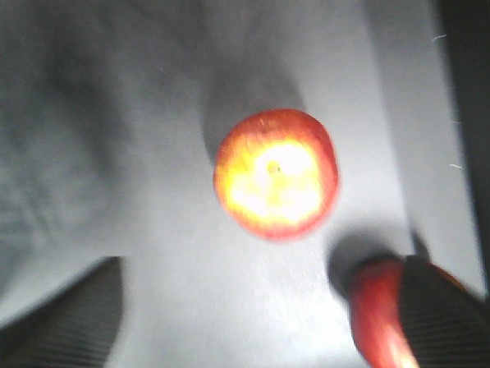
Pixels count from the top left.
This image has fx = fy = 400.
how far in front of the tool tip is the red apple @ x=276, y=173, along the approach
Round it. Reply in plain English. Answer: The forward offset of the red apple @ x=276, y=173 from the gripper's fingertips along the gripper's pointing direction is 8 cm.
